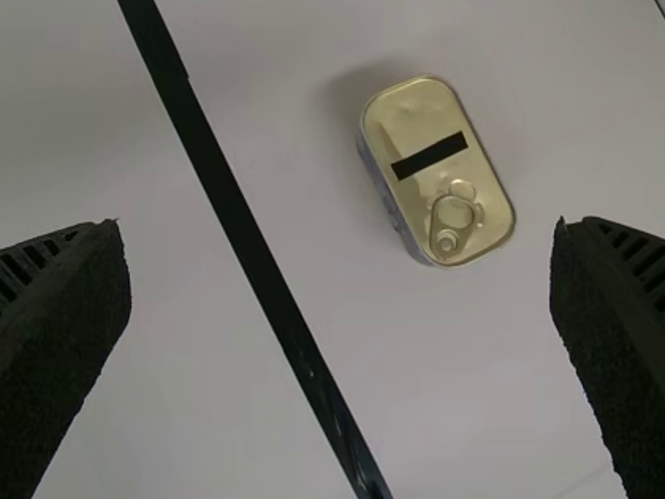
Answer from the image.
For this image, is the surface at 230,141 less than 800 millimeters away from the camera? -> Yes
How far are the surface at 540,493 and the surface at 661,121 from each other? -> 244 millimeters
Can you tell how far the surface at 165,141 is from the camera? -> 361 millimeters
